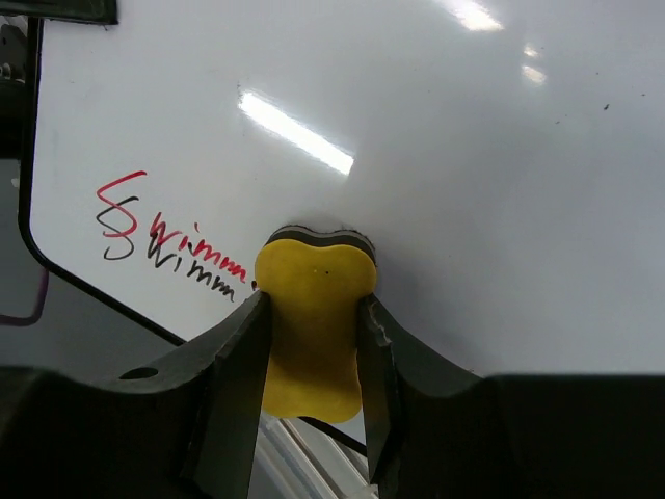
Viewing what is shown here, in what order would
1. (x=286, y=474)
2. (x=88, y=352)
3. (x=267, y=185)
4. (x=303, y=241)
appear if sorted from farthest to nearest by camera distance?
1. (x=88, y=352)
2. (x=286, y=474)
3. (x=267, y=185)
4. (x=303, y=241)

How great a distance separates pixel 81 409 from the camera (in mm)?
41

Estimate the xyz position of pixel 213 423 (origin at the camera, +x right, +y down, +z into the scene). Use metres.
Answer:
(-0.022, 0.031, 0.076)

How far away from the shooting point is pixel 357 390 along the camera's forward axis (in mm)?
147

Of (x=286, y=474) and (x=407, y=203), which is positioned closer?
(x=407, y=203)

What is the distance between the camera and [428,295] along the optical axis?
0.16 m

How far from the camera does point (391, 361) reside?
85mm

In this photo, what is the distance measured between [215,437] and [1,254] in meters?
0.48

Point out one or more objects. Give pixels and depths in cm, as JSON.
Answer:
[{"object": "writing", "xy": [157, 234], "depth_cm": 17.1}, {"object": "eraser", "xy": [312, 301], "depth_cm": 13.4}]

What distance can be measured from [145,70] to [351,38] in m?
0.07

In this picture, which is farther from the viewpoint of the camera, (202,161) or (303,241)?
(202,161)

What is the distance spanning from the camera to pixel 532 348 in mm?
161

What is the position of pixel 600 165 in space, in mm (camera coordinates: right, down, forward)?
(86, -29, 129)

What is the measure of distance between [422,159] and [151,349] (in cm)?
30.3

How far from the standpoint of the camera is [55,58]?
0.15 m

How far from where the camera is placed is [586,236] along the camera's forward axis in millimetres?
138

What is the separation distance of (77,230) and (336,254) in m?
0.13

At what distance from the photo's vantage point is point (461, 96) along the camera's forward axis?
0.425ft
